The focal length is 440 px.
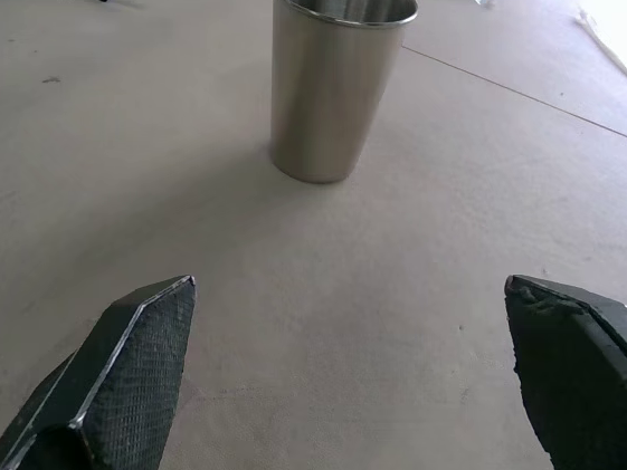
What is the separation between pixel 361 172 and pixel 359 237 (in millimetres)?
48

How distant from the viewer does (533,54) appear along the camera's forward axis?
39.3 cm

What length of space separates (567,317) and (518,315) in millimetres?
19

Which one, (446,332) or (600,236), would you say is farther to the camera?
(600,236)

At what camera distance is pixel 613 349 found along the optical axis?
2.66 inches

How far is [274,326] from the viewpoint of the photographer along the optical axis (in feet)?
0.511

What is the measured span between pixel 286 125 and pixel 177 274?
8.7 centimetres

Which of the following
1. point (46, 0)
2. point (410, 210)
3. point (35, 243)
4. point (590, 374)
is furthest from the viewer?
point (46, 0)

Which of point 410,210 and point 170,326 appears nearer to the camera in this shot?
point 170,326

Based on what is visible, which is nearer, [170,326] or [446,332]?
[170,326]

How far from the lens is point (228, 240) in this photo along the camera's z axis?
0.592 feet

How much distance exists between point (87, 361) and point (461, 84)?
327 millimetres

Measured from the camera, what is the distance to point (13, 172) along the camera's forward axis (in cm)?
18.3

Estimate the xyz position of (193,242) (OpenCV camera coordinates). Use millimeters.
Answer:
(-48, 3, 176)

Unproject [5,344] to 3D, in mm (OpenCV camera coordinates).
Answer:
(-97, 34, 132)

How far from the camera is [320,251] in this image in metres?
0.186

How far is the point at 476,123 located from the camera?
29.0cm

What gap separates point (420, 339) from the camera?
0.164 meters

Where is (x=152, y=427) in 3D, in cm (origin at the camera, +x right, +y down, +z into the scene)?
(-2.8, 3.3, 7.3)

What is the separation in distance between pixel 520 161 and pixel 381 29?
0.145 meters

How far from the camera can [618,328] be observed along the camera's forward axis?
6.9 cm

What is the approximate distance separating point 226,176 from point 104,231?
0.204 ft

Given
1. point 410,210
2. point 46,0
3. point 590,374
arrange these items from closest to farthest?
point 590,374, point 410,210, point 46,0
